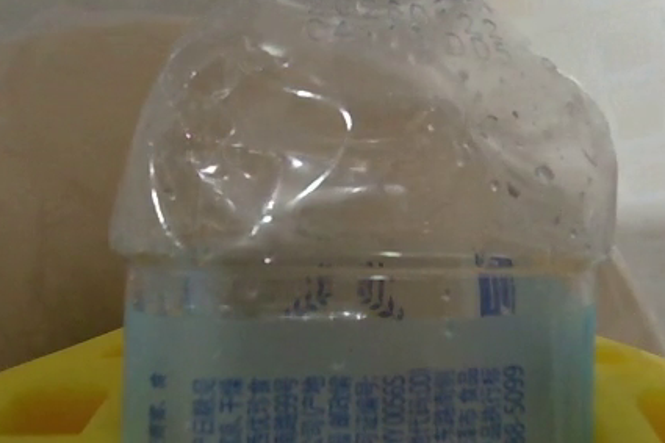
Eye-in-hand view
Move the end effector until it points at the blue-capped bottle at <366, 210> — how far in each direction, sideways and vertical? Use a full sentence.
In the wrist camera view, aligning the jaws with the blue-capped bottle at <366, 210> takes a move of 0.000 m to the right and 0.037 m up.
Can you tell how far the blue-capped bottle at <366, 210> is from the camera? Use a full sentence.
From the lens, the blue-capped bottle at <366, 210> is about 0.064 m away.
